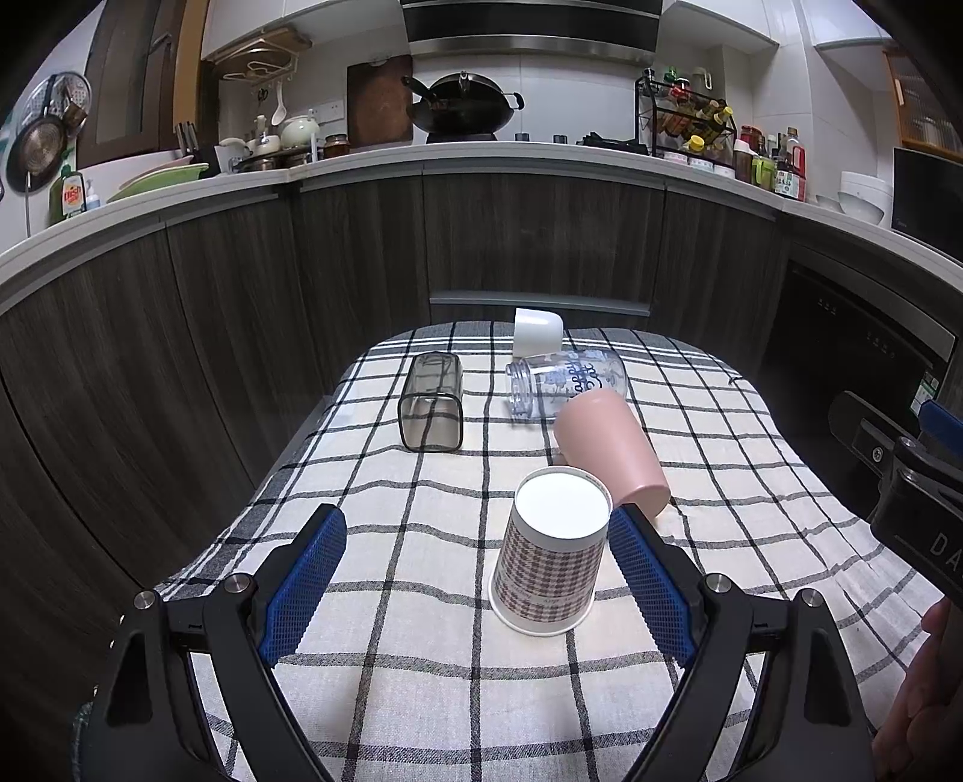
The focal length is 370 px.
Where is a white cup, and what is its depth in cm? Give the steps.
Location: (536, 329)
Opposite edges: (514, 332), (561, 336)
Size in pixels = sqrt((561 - 514)^2 + (336 - 332)^2) = 47 px
Physical size ≈ 6.4 cm
Distance = focal length * physical size / size in pixels = 370 * 6.4 / 47 = 50.4 cm
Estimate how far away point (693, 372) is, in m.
0.488
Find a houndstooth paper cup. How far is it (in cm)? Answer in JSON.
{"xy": [546, 568], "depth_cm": 17.6}
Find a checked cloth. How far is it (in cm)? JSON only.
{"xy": [406, 680], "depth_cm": 16.6}
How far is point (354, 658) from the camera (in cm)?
16.9
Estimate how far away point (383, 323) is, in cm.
100.7
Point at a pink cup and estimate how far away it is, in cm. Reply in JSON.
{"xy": [600, 435], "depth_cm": 28.0}
